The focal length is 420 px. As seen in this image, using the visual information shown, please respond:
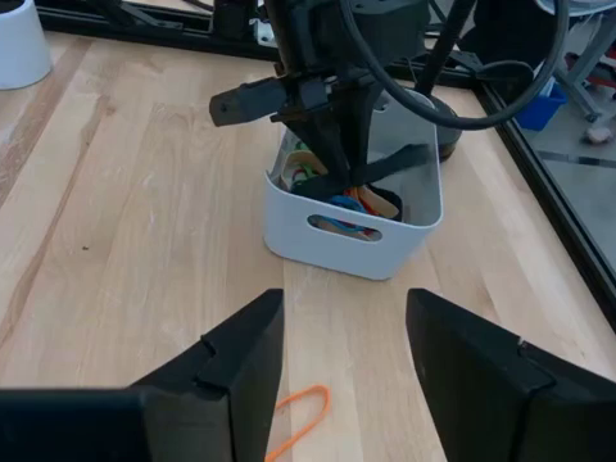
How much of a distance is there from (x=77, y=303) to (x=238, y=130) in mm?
248

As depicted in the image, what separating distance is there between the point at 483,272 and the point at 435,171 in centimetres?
11.4

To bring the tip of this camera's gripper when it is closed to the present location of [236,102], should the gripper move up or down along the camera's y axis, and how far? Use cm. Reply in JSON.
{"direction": "up", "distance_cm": 10.0}

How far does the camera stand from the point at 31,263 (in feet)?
1.01

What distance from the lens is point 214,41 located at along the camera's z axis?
0.55m

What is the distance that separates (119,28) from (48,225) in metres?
0.32

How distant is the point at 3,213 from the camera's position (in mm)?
331

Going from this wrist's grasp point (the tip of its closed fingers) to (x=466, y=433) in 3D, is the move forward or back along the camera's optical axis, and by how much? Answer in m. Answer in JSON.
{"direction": "back", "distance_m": 0.034}

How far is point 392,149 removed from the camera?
1.533ft

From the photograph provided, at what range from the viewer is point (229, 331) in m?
0.08

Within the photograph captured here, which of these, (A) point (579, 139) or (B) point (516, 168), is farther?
(A) point (579, 139)

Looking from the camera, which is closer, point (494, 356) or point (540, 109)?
point (494, 356)

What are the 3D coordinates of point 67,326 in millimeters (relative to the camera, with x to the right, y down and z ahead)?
(-167, 66, 283)

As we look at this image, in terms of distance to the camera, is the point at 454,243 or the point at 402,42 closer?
the point at 402,42

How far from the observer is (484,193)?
471 mm

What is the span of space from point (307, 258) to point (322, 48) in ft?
0.53

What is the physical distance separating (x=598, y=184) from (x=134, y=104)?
2350 mm

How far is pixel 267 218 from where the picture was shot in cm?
33.2

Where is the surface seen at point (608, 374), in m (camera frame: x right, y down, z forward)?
(0.250, 0.119, 0.343)

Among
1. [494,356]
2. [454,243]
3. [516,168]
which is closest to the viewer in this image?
[494,356]

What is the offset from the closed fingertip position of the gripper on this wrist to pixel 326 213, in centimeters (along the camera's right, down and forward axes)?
(0.4, -3.2, 19.3)

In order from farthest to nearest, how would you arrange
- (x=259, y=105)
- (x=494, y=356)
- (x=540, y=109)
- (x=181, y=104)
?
(x=540, y=109)
(x=181, y=104)
(x=259, y=105)
(x=494, y=356)

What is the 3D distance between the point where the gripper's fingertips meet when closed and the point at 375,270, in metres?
0.24

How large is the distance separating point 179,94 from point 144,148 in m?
0.10

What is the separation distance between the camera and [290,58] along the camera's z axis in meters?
0.29

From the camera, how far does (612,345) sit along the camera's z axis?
0.36 metres

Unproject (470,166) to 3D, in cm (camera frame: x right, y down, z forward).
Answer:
(19.6, -7.8, 50.2)
